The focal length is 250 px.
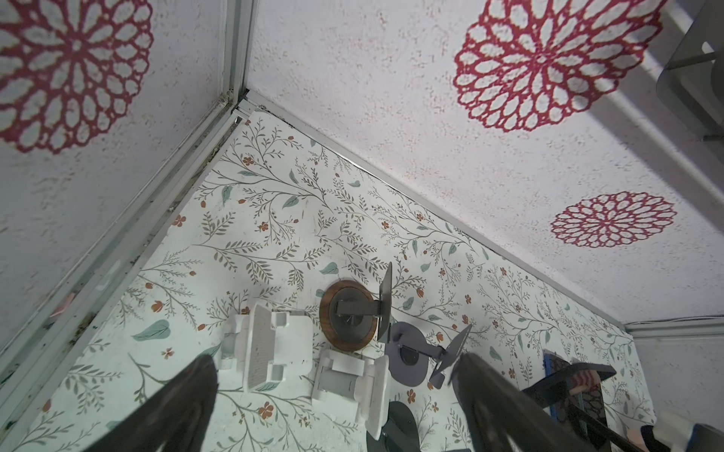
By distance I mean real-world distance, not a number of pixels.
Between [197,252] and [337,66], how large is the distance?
33.5 centimetres

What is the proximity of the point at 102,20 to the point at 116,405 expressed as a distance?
1.064 ft

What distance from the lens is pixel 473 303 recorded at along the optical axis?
492mm

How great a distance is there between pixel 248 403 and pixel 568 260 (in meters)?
0.742

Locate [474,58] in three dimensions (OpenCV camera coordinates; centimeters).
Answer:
(18.4, -21.2, 34.6)

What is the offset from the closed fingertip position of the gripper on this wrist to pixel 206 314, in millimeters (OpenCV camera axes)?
(-159, 51, 209)

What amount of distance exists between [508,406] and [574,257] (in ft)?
2.441

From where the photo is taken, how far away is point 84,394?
23.8 centimetres

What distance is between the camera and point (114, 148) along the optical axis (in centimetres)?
28.3

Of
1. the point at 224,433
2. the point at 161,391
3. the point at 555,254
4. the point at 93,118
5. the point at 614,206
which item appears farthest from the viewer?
the point at 555,254

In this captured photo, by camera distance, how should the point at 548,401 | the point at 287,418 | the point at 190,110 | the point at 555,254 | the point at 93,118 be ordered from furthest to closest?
the point at 555,254
the point at 190,110
the point at 548,401
the point at 287,418
the point at 93,118

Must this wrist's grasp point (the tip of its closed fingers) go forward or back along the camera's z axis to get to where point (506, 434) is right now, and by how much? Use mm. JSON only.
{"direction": "back", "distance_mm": 22}

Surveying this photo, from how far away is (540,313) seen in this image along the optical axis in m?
0.566

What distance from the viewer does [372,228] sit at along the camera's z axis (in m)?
0.456

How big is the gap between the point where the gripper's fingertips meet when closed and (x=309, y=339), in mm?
260

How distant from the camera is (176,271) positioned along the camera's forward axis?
1.005 feet

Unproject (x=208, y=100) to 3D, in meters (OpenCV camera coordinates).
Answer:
(-0.229, -0.201, 0.439)

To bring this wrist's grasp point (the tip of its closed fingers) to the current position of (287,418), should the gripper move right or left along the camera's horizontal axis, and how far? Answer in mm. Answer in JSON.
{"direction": "left", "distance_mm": 61}

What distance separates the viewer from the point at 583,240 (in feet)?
1.807

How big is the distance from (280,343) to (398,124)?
383 millimetres

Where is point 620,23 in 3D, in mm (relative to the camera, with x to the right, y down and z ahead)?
(313, -209, 282)

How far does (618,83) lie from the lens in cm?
32.4

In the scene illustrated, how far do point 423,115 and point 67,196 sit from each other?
1.554 ft

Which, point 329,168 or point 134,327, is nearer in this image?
point 134,327

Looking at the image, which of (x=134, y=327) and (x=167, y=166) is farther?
(x=167, y=166)

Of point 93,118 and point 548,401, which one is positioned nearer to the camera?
point 93,118

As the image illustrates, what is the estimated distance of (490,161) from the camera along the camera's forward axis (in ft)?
1.529
